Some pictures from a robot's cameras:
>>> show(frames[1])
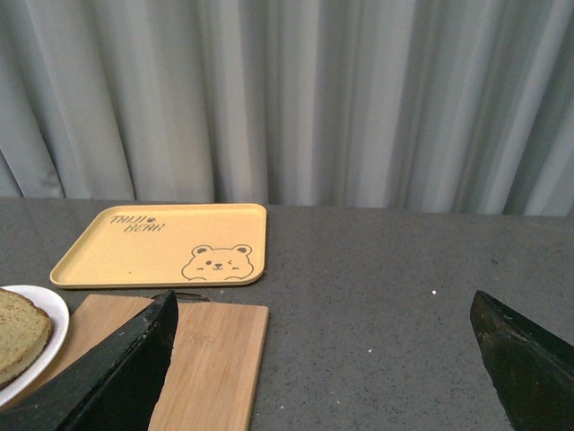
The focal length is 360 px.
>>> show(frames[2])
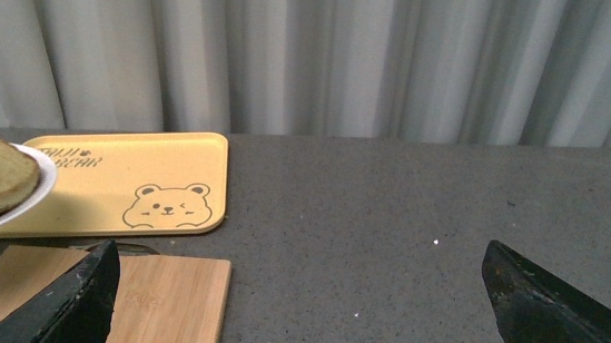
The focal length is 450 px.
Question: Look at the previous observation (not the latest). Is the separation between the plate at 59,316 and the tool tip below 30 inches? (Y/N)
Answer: Y

